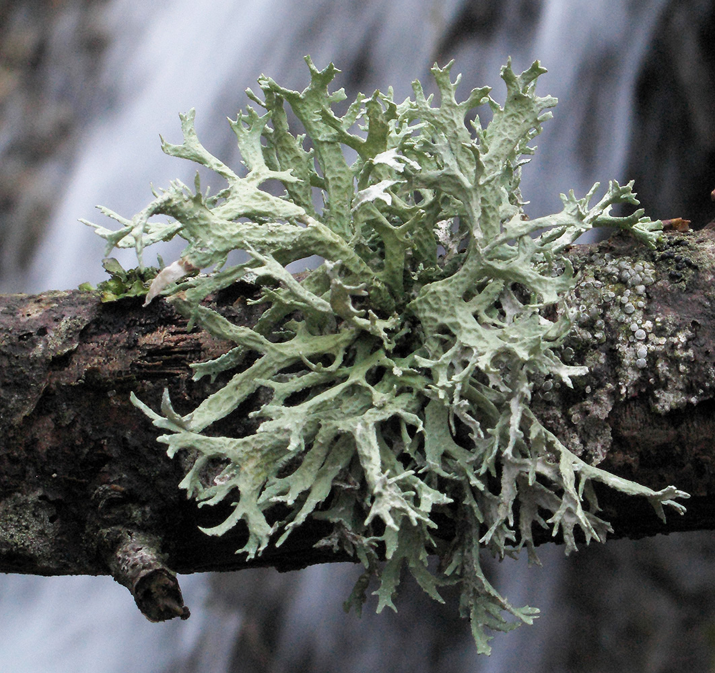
To grasp the green moss clump, the gripper must open about 7.0cm.
The green moss clump lies at roughly 12.3cm from the camera.
